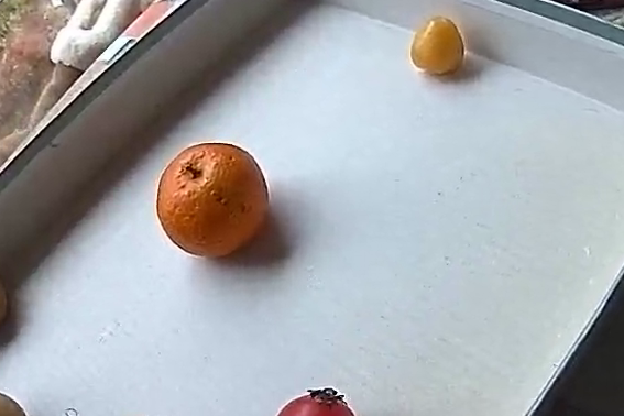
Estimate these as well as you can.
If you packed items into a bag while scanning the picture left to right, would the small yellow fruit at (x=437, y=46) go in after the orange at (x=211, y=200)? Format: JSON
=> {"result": "yes"}
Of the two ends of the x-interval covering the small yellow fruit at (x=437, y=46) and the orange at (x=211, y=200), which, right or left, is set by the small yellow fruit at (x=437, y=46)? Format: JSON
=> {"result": "right"}
